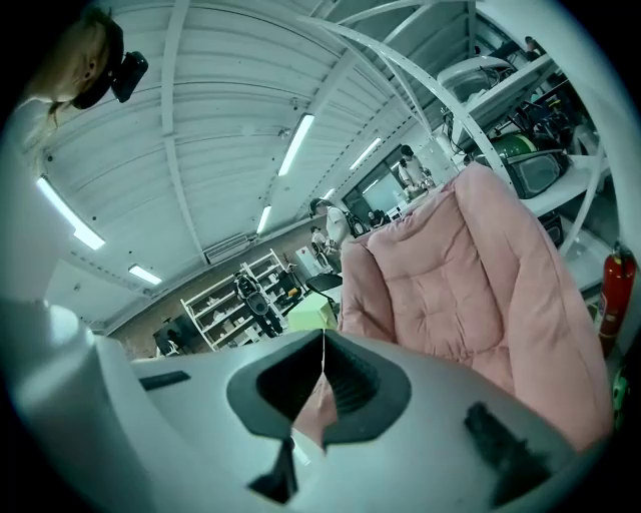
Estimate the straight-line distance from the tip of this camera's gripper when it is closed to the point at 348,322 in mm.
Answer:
459

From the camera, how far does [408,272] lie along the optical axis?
1.685 feet

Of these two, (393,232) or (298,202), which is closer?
(393,232)

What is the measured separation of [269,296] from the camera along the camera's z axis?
4382 mm

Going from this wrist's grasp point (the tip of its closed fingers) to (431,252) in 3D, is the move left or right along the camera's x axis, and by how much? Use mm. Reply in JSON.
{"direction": "right", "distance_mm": 368}

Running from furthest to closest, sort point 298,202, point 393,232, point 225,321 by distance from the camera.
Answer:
point 298,202, point 225,321, point 393,232

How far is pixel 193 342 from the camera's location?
302.0 cm

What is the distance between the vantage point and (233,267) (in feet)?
14.199

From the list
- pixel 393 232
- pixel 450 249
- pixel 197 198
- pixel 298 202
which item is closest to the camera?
pixel 450 249

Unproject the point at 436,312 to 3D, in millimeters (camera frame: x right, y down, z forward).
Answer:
(376, 187, 420)

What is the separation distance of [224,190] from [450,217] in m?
3.399

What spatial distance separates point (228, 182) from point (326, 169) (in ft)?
9.480

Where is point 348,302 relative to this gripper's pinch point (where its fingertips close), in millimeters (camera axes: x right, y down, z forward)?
(101, 123, 455)

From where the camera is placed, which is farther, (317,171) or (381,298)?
(317,171)

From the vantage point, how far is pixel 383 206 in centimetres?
460.0

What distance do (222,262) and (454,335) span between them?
208.65 inches

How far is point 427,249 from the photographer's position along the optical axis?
0.455 meters

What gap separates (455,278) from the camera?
0.385 metres

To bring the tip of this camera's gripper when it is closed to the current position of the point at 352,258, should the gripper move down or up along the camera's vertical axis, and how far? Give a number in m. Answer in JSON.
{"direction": "up", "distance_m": 0.045}

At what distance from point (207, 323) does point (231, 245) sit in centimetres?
234.0

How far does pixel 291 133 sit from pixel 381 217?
3.377 m

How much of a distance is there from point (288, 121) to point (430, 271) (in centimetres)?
288.7

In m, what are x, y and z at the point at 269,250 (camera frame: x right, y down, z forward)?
(-1.818, -0.177, 4.985)

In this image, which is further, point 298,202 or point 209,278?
point 298,202

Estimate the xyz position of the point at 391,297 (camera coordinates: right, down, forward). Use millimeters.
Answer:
(265, 160, 553)

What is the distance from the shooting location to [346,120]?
263.2cm

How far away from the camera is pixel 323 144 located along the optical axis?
307.1 cm
